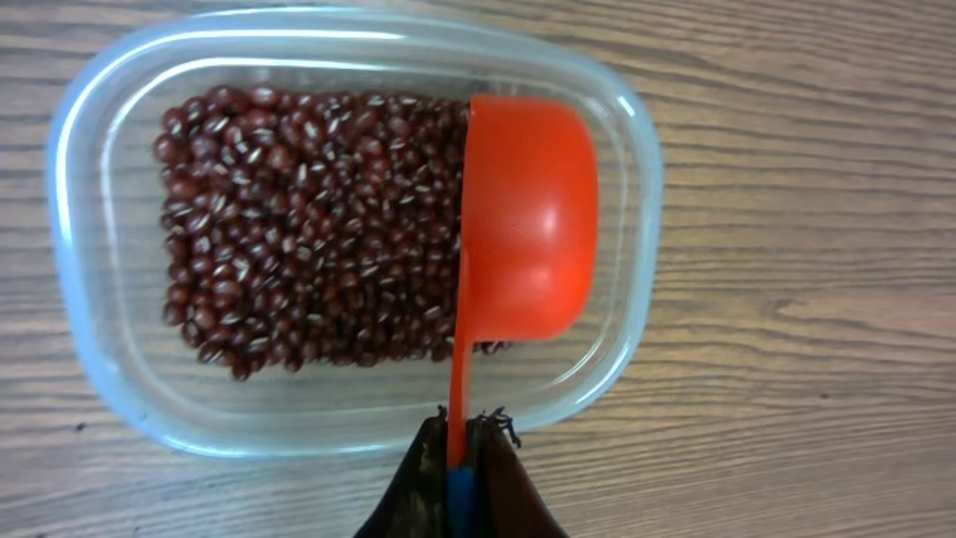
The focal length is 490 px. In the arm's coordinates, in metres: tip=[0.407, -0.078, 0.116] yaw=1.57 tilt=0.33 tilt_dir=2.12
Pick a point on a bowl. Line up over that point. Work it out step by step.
Bowl: at (330, 410)
Spot straight below the gripper: (408, 306)
Offset right in the image ≈ -0.031 m
Offset up in the image ≈ -0.058 m
Image right, in the arm's axes = (cos(yaw), sin(yaw)) = (cos(1.57), sin(1.57)) = (0.001, 1.000)
Image up, in the arm's axes = (-sin(yaw), cos(yaw)) = (-1.000, 0.001)
Move = offset right × image right + offset up × image up = -0.031 × (0.001, 1.000) + (-0.058) × (-1.000, 0.001) = (0.058, -0.031) m
Target = tip + move = (0.407, -0.078) + (0.058, -0.031) = (0.465, -0.109) m
Distance to move = √(0.058² + (-0.031)²) = 0.066 m
Lined up before moving (within 0.02 m)? 0.066 ≥ 0.02, so no
